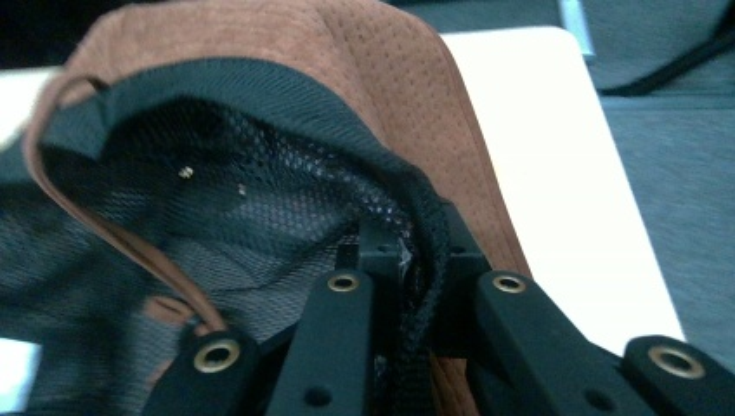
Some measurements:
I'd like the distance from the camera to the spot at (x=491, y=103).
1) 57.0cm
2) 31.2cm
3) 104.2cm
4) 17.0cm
2) 31.2cm
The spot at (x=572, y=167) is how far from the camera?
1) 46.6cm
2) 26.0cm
2) 26.0cm
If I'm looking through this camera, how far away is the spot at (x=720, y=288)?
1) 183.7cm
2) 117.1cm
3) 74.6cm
3) 74.6cm
